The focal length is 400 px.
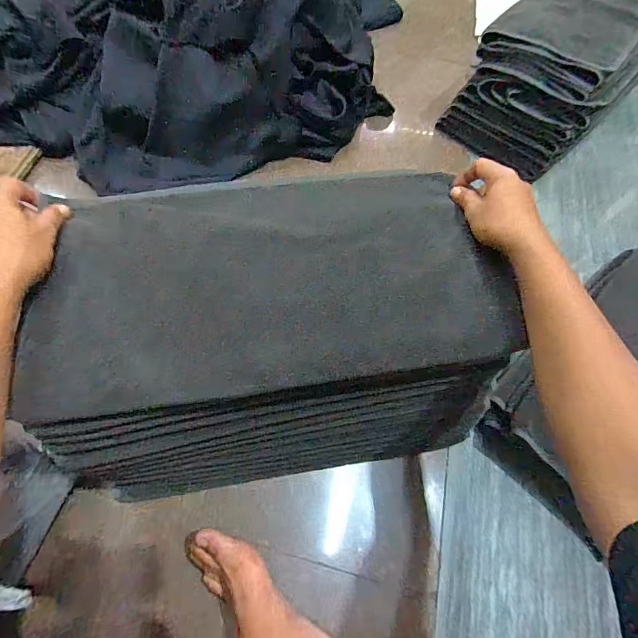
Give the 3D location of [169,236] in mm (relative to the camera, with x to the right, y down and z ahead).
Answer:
(-177, -98, 461)

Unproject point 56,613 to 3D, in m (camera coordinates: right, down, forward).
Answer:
(-0.319, 0.355, 0.481)

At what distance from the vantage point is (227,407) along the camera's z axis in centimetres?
53.2

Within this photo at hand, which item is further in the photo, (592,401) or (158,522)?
(158,522)

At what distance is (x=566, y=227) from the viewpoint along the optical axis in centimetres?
90.7

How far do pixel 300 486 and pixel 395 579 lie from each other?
0.543 ft

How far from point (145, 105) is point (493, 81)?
71.5 centimetres

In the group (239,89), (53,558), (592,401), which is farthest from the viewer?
(239,89)

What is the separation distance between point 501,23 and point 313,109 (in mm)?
411

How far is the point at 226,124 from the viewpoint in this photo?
0.802 meters

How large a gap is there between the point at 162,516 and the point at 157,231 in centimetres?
38.7

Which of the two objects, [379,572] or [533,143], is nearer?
[379,572]

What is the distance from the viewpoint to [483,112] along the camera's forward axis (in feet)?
2.884

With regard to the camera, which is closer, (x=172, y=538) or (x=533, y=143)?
(x=172, y=538)

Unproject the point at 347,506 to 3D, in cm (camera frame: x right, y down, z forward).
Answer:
(3.8, 26.2, 57.6)

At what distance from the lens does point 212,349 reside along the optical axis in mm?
517

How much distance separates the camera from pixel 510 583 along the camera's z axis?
0.557 metres

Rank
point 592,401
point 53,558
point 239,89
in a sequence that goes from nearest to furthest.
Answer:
point 592,401 < point 53,558 < point 239,89

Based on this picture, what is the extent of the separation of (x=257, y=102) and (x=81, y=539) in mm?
799

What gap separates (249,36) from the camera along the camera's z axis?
29.60 inches

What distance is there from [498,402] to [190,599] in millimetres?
493

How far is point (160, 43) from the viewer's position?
0.759 metres

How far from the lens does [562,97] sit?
78.3cm
